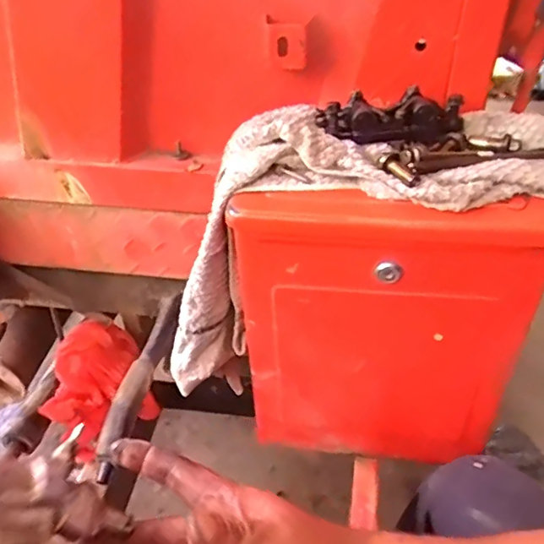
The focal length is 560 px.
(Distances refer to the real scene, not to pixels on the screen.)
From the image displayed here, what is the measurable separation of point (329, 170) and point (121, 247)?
0.369m

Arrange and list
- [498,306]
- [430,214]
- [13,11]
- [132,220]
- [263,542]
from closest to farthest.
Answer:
[263,542], [430,214], [498,306], [13,11], [132,220]

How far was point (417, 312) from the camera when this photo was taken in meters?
0.503

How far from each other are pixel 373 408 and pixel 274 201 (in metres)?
0.254

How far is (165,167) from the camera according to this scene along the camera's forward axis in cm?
65.9

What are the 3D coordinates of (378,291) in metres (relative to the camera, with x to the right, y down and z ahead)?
(0.093, 0.017, 0.491)

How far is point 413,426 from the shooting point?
0.592m

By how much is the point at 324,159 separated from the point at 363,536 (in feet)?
0.957

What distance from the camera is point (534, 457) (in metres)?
1.172

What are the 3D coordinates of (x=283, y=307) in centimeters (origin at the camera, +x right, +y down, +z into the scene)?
(1.1, 3.3, 51.8)

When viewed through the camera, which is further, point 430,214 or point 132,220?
point 132,220

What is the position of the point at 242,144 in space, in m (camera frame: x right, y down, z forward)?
(-0.028, -0.118, 0.519)

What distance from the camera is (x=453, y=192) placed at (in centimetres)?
43.1

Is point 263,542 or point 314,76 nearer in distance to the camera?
point 263,542

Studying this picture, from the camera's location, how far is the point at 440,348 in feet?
1.738

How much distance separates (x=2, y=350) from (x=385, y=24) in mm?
792

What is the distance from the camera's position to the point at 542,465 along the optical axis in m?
1.172

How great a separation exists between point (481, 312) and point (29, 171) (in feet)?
1.784

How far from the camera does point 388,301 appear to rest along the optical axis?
49.8 centimetres

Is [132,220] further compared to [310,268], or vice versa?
[132,220]

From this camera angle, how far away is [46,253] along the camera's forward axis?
79.5 centimetres

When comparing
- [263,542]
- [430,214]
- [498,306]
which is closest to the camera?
[263,542]

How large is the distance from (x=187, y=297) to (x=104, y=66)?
0.266 m
